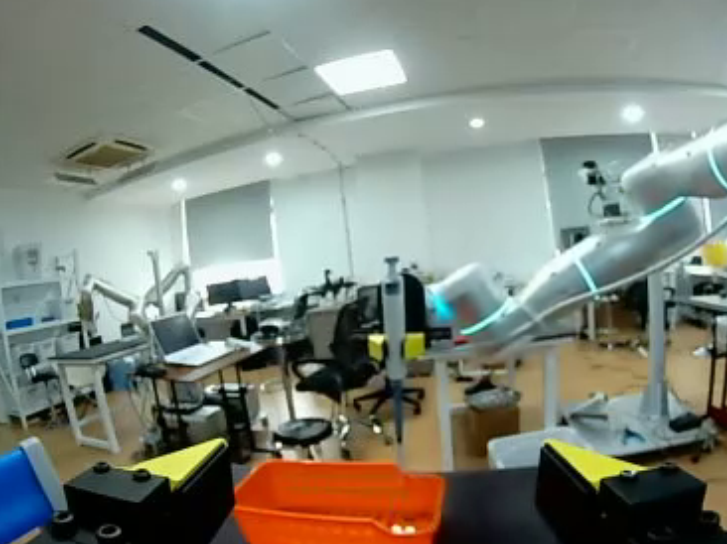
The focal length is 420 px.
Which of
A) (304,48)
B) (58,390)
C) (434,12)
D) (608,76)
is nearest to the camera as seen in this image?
(434,12)

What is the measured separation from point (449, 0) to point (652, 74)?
2.227 m

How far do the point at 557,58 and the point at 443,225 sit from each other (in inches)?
105.95

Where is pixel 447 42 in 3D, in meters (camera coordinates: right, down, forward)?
(0.574, -1.623, 2.613)

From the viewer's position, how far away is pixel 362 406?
316.3 centimetres

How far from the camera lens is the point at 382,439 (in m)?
2.505

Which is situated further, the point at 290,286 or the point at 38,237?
the point at 290,286

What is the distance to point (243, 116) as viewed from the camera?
3.588m

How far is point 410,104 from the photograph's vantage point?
11.881 feet

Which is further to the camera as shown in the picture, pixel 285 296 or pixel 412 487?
pixel 285 296

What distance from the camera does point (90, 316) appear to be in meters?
2.511

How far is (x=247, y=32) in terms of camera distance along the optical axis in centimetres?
220.8

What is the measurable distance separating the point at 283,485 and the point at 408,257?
4.738m

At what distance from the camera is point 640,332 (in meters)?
4.030

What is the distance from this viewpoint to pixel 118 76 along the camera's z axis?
7.465 feet

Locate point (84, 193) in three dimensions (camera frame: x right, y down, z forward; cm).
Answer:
(-362.5, -105.5, 454.5)

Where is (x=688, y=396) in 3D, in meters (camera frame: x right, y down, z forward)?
(2.281, 0.851, 2.226)

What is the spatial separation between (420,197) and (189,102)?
3.079m

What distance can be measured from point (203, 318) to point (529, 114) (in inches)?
185.14

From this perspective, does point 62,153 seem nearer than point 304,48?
No

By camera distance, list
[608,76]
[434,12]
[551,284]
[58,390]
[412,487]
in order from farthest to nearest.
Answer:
[58,390] > [608,76] > [434,12] > [551,284] > [412,487]

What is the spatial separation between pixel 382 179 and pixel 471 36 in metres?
2.862

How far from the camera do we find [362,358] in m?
2.639
